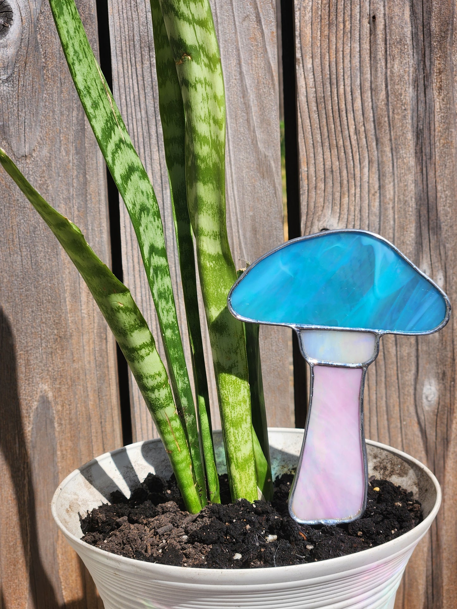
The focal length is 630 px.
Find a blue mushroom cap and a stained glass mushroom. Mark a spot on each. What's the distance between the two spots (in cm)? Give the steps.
Blue mushroom cap: at (340, 287), depth ≈ 41.4 cm
Stained glass mushroom: at (337, 347), depth ≈ 42.3 cm
Gap across the image ≈ 4.0 cm
Depth gap = 42.3 − 41.4 = 0.9 cm
Total distance = √(gap across the image² + depth gap²) = √(4.0² + 0.9²) = 4.1 cm
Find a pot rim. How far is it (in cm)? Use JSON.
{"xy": [261, 574], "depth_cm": 33.3}
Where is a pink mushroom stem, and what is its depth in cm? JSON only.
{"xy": [332, 449], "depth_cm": 42.5}
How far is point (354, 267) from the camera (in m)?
0.410
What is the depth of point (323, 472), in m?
0.425
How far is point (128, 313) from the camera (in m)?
0.382
